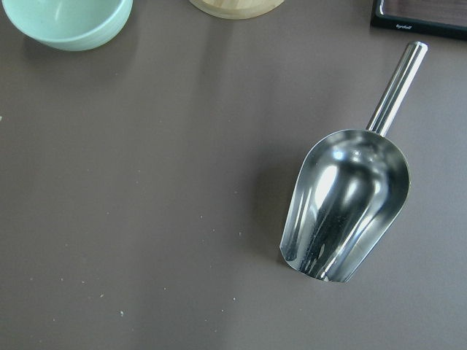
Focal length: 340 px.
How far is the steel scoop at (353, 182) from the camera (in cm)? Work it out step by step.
Real size ≈ 23.9 cm
Edges: (307, 275), (423, 43)
Size in the image = √((423 − 307)² + (275 − 43)²) = 259 px
Depth = focal length × real size ÷ size in the image = 340 × 23.9 ÷ 259 = 31.4 cm
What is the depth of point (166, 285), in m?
0.338
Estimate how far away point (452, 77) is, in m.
0.360
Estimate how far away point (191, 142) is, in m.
0.362
